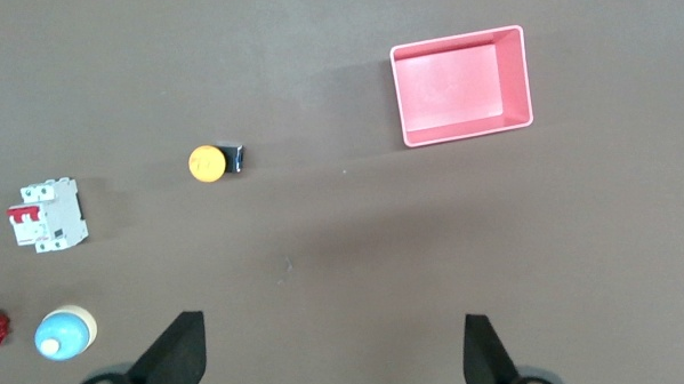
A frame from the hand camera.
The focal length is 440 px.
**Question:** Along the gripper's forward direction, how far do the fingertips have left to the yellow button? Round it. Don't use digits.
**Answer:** thirty-two centimetres

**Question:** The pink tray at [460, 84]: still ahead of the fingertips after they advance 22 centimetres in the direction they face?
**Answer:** yep

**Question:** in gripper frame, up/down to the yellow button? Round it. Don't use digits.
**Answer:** three centimetres up

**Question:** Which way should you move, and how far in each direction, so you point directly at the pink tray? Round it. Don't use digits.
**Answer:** thirteen centimetres to the right, then eleven centimetres up

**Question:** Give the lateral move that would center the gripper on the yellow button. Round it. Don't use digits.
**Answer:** sixteen centimetres to the left

